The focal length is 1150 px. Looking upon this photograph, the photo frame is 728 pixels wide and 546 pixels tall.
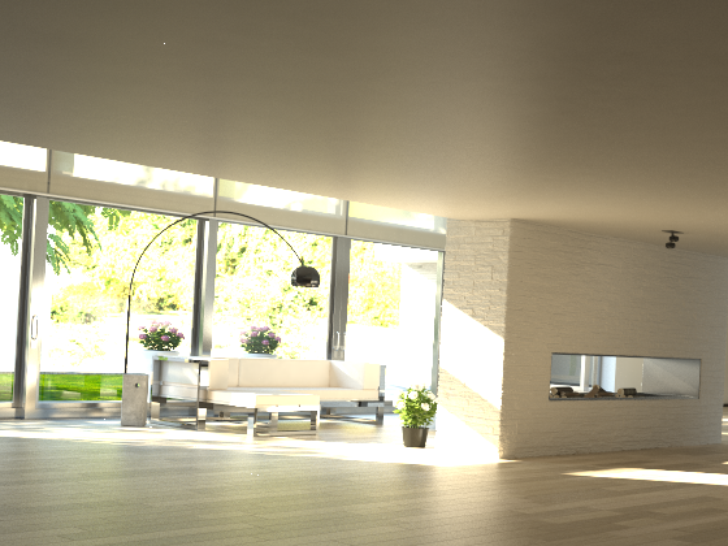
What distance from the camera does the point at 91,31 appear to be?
414 cm

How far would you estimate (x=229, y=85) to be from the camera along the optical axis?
4870 millimetres

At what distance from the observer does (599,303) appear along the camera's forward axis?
10178 millimetres

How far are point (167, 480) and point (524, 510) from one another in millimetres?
2216

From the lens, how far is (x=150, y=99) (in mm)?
5299

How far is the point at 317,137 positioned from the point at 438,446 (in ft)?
14.2

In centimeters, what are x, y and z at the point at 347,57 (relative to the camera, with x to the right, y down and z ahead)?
(-6, -78, 424)

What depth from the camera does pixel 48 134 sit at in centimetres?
650

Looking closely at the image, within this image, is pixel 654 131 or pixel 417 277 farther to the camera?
pixel 417 277

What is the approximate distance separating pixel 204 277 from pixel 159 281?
0.50 meters

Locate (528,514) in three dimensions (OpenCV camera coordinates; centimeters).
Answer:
(91, 134, 631)

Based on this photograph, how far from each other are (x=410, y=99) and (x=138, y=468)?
3.79 meters

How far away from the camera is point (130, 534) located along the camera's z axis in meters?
5.24

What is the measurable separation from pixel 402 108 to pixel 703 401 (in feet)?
24.6

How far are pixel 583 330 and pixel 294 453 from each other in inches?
110

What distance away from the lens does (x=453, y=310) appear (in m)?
9.65

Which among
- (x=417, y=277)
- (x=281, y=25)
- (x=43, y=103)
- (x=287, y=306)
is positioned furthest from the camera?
(x=417, y=277)

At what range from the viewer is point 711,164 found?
19.8 feet

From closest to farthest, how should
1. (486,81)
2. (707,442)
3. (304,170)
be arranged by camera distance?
(486,81)
(304,170)
(707,442)

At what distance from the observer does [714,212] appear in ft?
26.5

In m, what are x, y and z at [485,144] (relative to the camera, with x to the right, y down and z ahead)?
(0.62, -0.65, 5.90)

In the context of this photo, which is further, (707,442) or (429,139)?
(707,442)

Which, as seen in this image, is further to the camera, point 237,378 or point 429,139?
point 237,378
